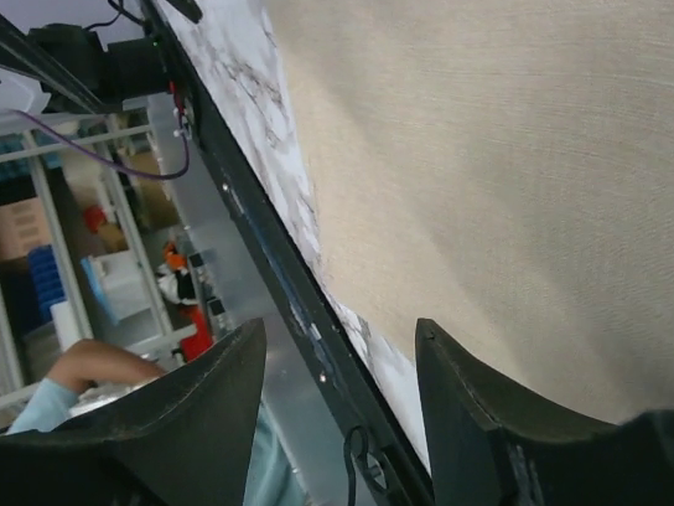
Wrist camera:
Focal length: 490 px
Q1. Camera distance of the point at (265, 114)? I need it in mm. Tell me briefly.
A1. 357 mm from the camera.

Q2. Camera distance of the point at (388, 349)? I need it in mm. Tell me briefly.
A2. 295 mm from the camera.

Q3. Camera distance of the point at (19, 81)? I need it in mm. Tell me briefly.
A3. 487 mm from the camera.

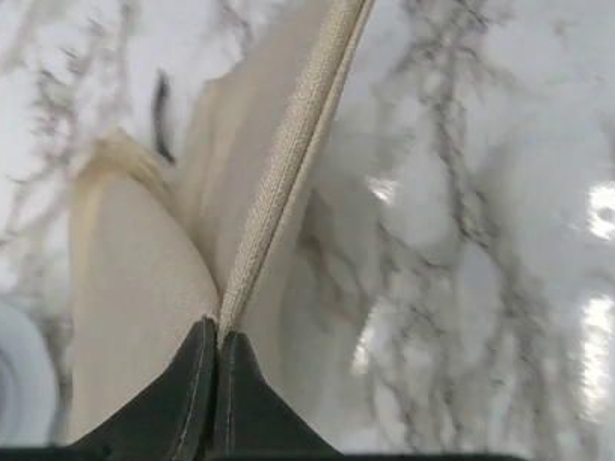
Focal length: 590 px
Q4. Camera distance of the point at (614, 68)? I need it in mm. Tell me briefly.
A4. 406 mm from the camera.

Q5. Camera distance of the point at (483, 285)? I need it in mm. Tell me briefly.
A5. 363 mm from the camera.

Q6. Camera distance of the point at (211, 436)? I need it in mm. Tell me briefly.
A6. 81 mm from the camera.

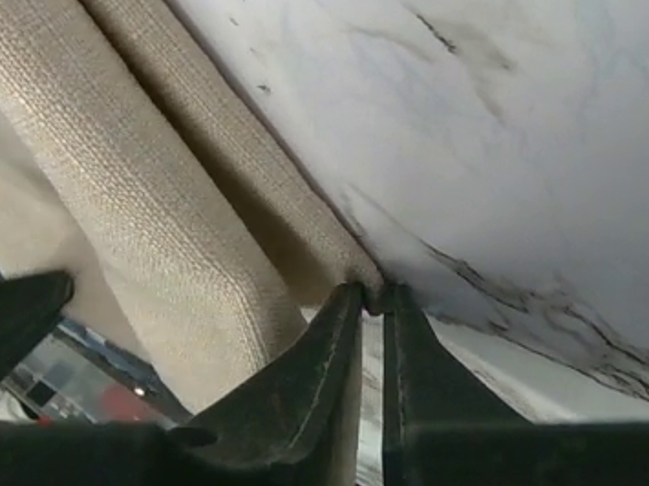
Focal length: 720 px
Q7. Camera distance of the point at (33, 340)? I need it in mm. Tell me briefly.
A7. 224 mm from the camera.

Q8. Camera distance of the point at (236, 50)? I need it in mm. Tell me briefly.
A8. 121 mm from the camera.

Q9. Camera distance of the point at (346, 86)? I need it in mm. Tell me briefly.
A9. 109 mm from the camera.

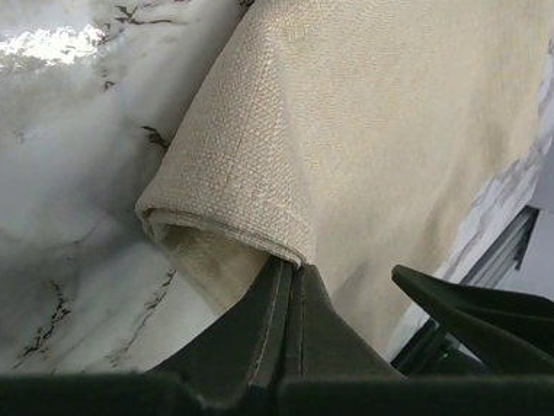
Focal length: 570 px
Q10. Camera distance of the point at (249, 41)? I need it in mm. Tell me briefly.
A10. 138 mm from the camera.

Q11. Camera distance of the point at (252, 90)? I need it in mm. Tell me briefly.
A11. 133 mm from the camera.

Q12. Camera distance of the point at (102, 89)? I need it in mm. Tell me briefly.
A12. 122 mm from the camera.

